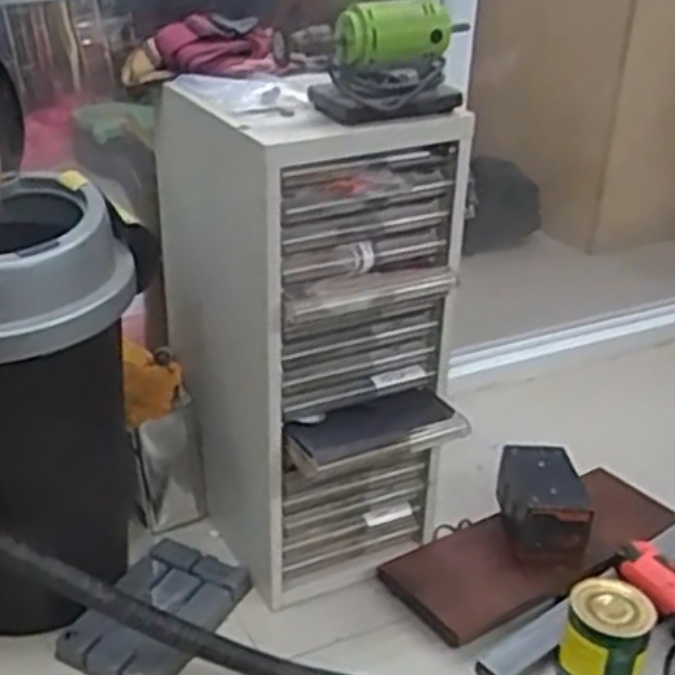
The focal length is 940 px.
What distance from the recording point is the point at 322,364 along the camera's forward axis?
128.6cm

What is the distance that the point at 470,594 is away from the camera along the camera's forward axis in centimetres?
137.6

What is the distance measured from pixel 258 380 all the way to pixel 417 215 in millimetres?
290

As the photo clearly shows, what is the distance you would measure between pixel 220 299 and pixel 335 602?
47.8cm

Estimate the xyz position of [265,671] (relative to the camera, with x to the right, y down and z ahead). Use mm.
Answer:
(-99, 451, 1250)

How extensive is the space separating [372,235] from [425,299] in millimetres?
121

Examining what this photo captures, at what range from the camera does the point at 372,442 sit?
1.246 metres

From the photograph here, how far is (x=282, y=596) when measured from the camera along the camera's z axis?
4.498 ft

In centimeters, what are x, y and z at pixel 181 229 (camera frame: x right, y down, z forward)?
(-23.4, -16.0, 139.0)

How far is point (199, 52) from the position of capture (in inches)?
50.48

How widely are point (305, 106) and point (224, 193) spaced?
0.148 m

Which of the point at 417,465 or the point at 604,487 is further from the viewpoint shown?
the point at 604,487

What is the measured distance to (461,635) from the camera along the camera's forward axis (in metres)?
1.338

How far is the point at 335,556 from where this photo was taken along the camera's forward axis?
1405 mm

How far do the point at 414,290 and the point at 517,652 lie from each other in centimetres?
50.4

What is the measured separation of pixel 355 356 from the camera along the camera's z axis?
129.9 centimetres

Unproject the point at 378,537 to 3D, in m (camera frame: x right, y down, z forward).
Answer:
(0.060, 0.303, 1.423)

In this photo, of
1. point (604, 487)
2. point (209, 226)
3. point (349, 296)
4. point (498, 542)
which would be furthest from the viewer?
point (604, 487)

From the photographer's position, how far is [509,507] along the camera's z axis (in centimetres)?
150.5

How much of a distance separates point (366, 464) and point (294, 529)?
0.511 ft

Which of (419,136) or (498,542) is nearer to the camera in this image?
(419,136)

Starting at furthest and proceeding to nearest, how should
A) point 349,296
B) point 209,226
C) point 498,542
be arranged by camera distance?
point 498,542, point 209,226, point 349,296
